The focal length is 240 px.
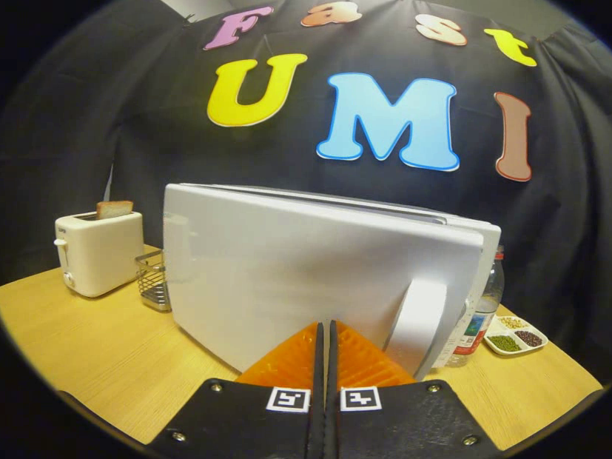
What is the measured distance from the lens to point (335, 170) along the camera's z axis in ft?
1.816

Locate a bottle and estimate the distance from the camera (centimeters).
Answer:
[482,307], 22.0 centimeters

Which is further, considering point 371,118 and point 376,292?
point 371,118

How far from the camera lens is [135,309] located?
335mm

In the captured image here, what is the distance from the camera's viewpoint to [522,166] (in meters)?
0.436

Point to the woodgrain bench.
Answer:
(95, 360)

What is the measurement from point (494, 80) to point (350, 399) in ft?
2.824

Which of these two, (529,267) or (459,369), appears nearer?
(459,369)

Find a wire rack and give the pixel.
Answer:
(153, 281)

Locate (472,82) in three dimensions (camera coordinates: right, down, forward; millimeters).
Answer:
(449, -479, 433)

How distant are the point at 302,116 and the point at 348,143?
14.9 cm

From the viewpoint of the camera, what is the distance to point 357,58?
1.676 feet

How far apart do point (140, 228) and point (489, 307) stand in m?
0.650

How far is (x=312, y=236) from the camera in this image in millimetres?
145

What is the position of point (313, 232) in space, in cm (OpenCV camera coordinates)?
(0.4, 0.2, 14.4)

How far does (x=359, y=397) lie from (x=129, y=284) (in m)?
0.544

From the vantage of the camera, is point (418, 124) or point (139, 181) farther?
point (139, 181)

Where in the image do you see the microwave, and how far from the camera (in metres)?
[311, 272], 0.148 metres

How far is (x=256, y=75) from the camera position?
1.901ft

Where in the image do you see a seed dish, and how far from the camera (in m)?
[515, 335], 0.269 m

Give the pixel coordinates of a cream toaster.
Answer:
[99,252]

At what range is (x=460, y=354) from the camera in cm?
23.1

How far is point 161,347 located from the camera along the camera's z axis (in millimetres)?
260
